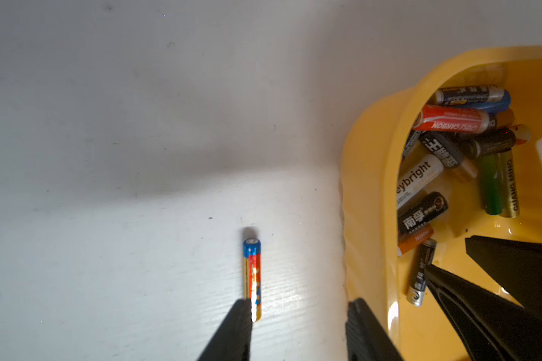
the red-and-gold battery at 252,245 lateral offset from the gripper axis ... Left by 1.0 inches.
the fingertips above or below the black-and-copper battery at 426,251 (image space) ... Below.
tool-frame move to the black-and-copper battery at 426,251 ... Right by 3.3 inches, down by 1.6 inches, forward by 2.6 inches.
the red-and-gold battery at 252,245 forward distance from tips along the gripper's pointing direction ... 1.7 inches.
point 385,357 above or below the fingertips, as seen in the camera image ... Below.
